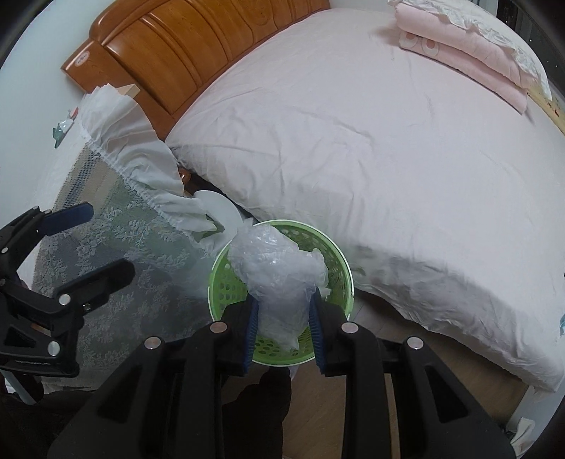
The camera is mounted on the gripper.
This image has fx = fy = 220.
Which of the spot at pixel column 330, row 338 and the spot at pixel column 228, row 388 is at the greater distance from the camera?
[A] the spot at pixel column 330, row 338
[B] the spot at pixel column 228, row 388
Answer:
[B]
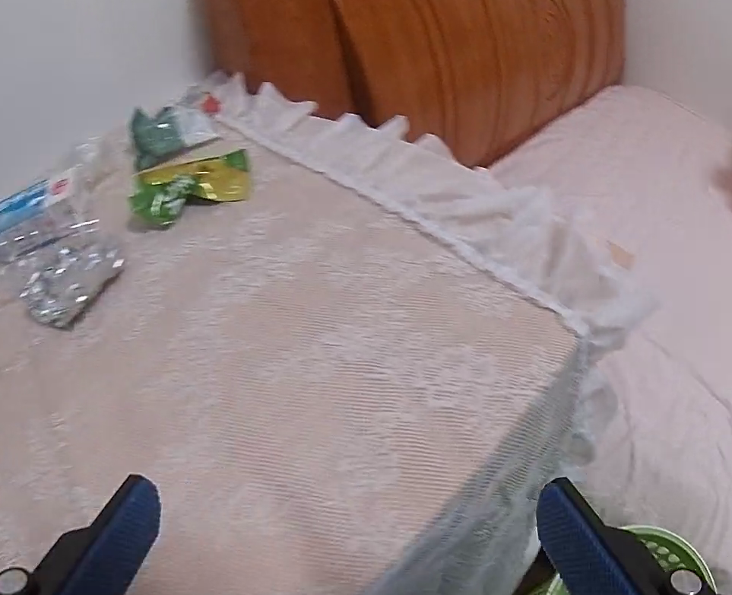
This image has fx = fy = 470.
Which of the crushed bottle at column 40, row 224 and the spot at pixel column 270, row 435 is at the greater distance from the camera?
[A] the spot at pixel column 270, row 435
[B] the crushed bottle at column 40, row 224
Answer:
[B]
